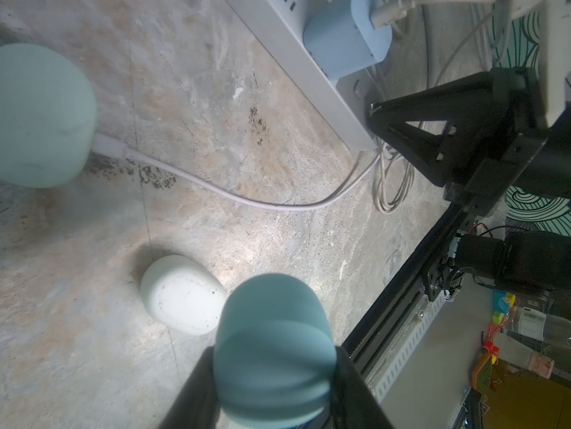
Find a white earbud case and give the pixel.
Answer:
[183, 292]

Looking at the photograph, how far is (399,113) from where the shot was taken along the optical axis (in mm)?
210

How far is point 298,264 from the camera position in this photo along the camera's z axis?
0.245 m

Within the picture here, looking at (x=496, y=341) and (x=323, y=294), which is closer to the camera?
(x=323, y=294)

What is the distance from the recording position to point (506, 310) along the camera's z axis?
0.667 m

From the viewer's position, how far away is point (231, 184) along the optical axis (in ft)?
0.626

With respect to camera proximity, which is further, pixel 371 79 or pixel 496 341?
pixel 496 341

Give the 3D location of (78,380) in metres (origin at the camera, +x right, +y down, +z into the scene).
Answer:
(-0.134, 0.100, 0.145)

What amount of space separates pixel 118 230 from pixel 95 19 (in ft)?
0.377

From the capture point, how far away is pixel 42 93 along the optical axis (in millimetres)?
105

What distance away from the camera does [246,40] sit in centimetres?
18.5

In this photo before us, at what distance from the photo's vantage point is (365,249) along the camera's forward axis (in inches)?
12.06

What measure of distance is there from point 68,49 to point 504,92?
0.272m

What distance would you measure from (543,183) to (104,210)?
11.44 inches

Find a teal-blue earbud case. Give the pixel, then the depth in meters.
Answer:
[273,334], 0.073 meters

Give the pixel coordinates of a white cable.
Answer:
(276, 207)

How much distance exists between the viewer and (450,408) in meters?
0.566

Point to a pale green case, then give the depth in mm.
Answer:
[29,115], 104 mm

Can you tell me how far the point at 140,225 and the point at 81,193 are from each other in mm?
36

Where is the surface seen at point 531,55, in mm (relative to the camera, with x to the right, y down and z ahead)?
(456, -276, 483)

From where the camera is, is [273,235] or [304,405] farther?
[273,235]
